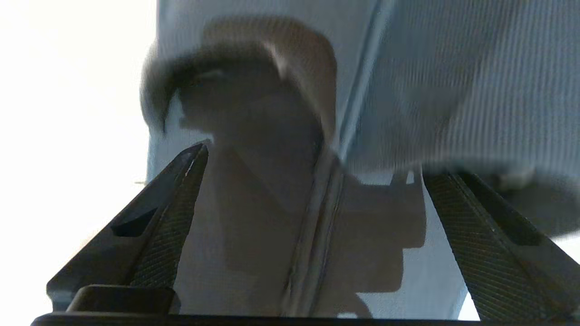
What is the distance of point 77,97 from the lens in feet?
0.509

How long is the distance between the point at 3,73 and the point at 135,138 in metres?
0.076

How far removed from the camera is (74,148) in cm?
15.5

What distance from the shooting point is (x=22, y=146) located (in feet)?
0.505

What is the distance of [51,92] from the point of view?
15.5 cm

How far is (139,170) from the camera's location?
0.509ft

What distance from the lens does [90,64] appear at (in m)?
0.155

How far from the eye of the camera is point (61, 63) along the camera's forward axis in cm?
15.5

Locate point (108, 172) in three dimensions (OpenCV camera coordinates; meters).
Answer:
(-0.097, 0.005, 0.154)

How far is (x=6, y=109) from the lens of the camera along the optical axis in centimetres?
15.4

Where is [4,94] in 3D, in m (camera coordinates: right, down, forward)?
(-0.151, -0.036, 0.154)

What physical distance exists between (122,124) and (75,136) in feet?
0.084

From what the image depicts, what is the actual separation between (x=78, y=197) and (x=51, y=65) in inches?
2.80

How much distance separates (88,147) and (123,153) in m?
0.019

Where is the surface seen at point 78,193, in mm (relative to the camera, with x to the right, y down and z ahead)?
(-113, 16, 154)

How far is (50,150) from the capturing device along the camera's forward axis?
154mm

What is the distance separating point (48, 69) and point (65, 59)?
10 mm
